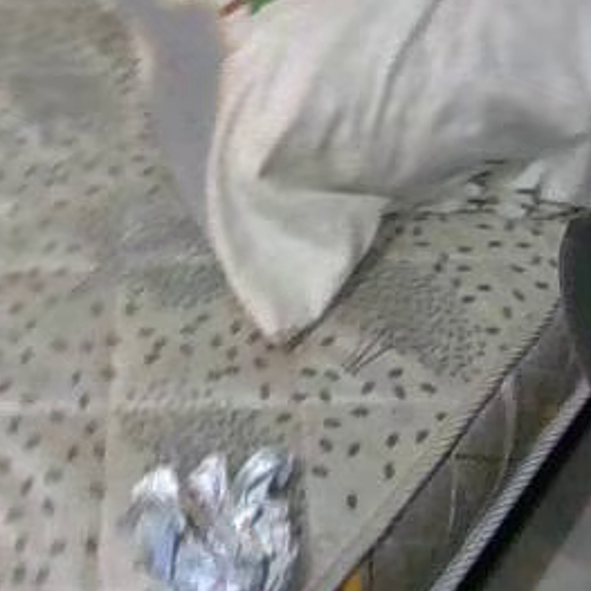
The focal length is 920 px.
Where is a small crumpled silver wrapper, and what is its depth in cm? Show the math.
Location: (214, 551)
Endpoints: (145, 563), (300, 550)
Apparent span = √((300 - 145)² + (563 - 550)²) = 156 px
Real span ≈ 6.7 cm
Distance from the camera = focal length × real span / apparent span = 920 × 6.7 / 156 = 39.5 cm
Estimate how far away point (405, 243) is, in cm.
55.2
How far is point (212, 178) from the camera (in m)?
0.50
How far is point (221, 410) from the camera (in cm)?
46.5
